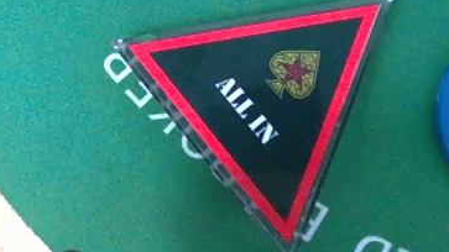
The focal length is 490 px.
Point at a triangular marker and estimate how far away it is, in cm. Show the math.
Position in the image: (259, 89)
Endpoints: (253, 20), (294, 249)
Size in the image = sqrt((294 - 253)**2 + (249 - 20)**2) = 233 px
True size ~ 5.9 cm
Depth = focal length * true size / size in the image = 490 * 5.9 / 233 = 12.4 cm
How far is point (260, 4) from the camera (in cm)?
12.6
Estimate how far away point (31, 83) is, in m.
0.128
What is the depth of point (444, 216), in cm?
12.3
